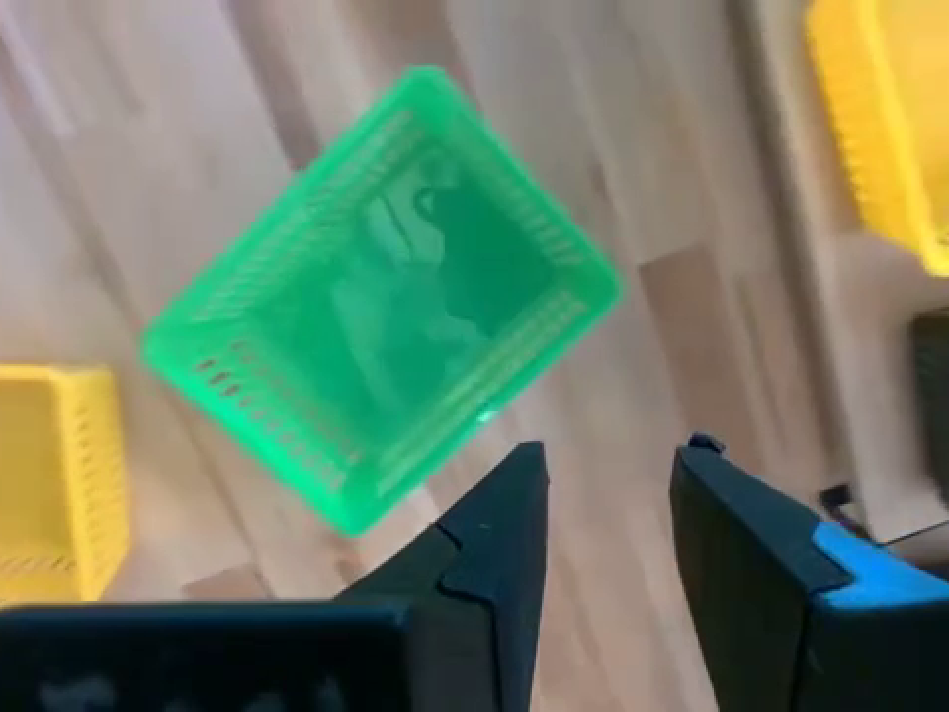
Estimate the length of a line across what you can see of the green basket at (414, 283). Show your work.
Actual span ≈ 11.0 cm
Edges: (279, 200), (486, 420)
Apparent span = sqrt((486 - 279)^2 + (420 - 200)^2) = 302 px
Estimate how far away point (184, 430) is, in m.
0.299
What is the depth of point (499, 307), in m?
0.302
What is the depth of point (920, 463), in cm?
28.9
